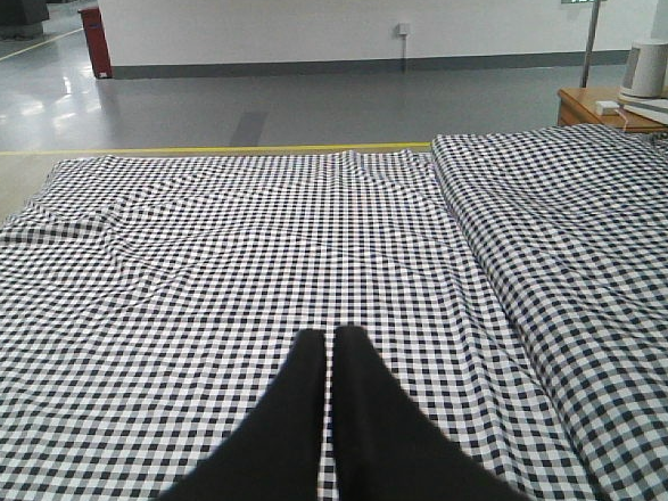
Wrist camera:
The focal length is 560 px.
I want to know how far the point at column 500, row 264 is from the camera.
A: 432 mm
B: 626 mm
C: 908 mm
D: 298 mm
C
I want to know how far the point at column 374, row 310 is from the camera.
A: 1554 mm
B: 888 mm
B
I want to know how far the point at column 124, row 206 is from the camera.
A: 1244 mm
B: 716 mm
A
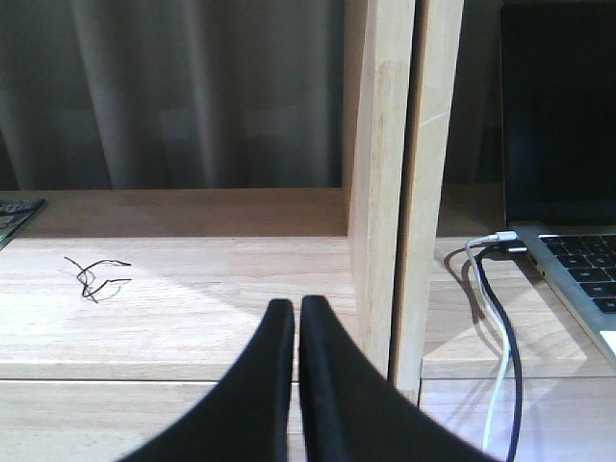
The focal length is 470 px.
I want to know how far the point at column 93, row 242 is from the camera.
A: 245 mm
B: 487 mm
B
I want to know how far the point at column 74, row 354 is from the camera.
A: 344 mm
B: 223 mm
C: 145 mm
D: 94 mm
A
I want to know how far the point at column 264, row 332 is from the camera.
A: 180 mm
B: 52 mm
C: 97 mm
D: 333 mm
C
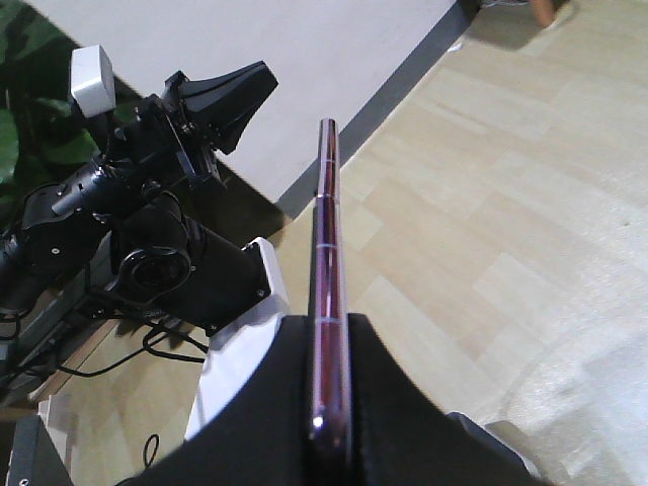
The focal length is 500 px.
I want to know how far the point at column 336, row 243 is from the camera.
A: 34 mm
B: 68 mm
C: 271 mm
D: 136 mm
D
I want to know how far the point at column 474, row 146 is from the camera.
A: 923 mm
B: 3964 mm
C: 2439 mm
D: 1500 mm
D
I want to know how far the point at column 463, row 207 is from the camera.
A: 681 mm
B: 1410 mm
C: 2916 mm
B
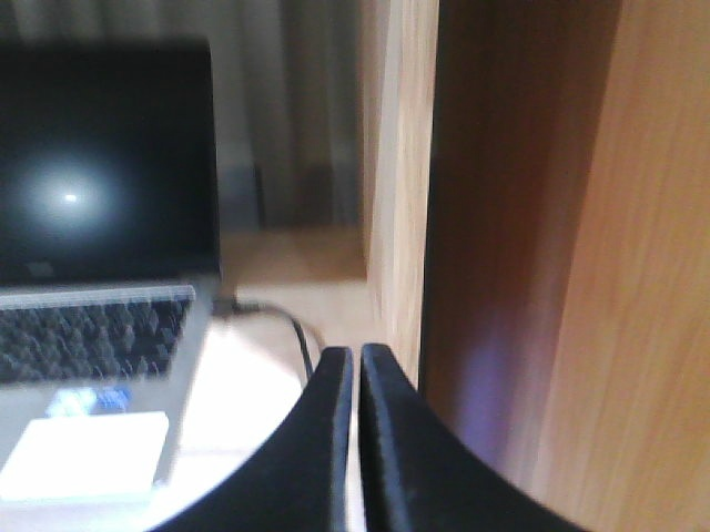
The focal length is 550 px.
I want to know how far the point at column 181, row 459 is from the camera.
A: 155 mm
B: 332 mm
C: 710 mm
B
I want to know how far the point at column 139, row 331 is from the camera.
A: 253 mm
B: 420 mm
B
I want to know how far the point at column 12, row 460 is from the camera.
A: 453 mm
B: 315 mm
C: 220 mm
B
